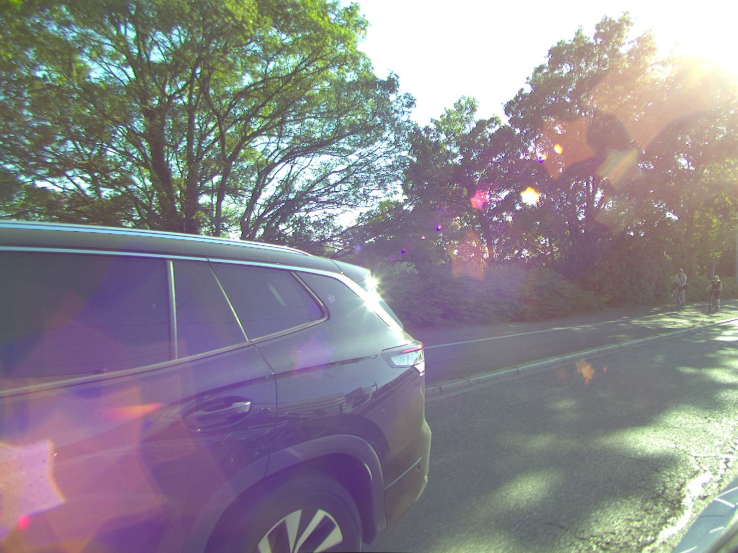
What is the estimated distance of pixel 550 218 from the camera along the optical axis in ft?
59.9

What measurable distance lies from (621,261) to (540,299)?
7.54 m

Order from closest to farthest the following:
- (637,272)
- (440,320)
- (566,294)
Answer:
(440,320), (566,294), (637,272)

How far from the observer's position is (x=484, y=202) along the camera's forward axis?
21844 millimetres

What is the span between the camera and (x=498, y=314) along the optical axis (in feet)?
44.7

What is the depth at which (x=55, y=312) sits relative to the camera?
55.2 inches

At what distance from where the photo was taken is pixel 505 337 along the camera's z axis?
32.9 feet

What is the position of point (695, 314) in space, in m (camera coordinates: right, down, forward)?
(12.01, 1.36, 17.05)

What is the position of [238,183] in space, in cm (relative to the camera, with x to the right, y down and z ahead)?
(-268, -183, 934)

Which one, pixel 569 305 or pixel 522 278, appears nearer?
pixel 522 278

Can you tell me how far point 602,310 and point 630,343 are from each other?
863 centimetres

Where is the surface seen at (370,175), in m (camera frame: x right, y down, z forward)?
(0.05, -2.48, 11.66)

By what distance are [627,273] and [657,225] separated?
8.47 ft

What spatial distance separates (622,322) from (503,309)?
139 inches

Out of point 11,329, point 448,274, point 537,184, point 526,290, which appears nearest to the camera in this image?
point 11,329

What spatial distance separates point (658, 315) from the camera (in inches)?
653

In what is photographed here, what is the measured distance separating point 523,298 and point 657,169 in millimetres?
9078

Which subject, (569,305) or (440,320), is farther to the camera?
(569,305)

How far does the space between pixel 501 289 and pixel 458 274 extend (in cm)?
154

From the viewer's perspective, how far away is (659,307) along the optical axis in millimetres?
20537

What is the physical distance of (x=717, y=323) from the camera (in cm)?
1482

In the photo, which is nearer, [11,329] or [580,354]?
[11,329]

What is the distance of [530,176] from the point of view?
20.6m
